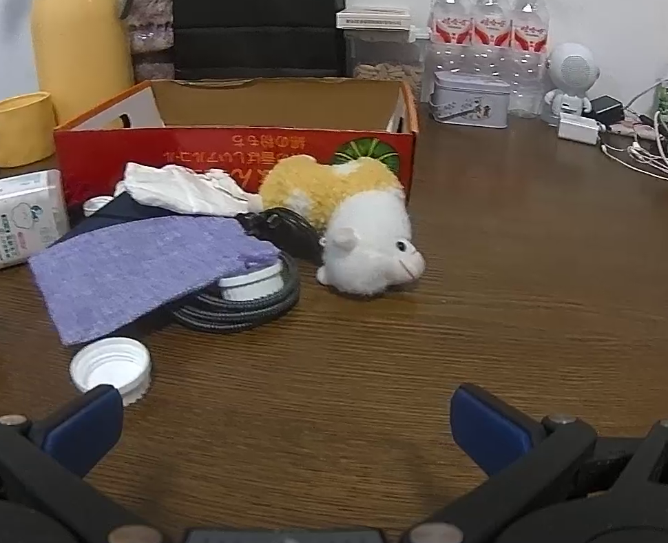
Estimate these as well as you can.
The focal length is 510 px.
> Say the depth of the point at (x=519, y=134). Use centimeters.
About 66.6cm from the camera.
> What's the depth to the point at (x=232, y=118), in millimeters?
About 627mm.
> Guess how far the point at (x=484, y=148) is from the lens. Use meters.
Approximately 0.600m.
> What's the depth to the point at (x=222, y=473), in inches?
I'd say 8.3in.
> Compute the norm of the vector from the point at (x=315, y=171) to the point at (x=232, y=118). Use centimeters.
Estimated: 31.2cm.
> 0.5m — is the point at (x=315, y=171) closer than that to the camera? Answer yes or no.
Yes.
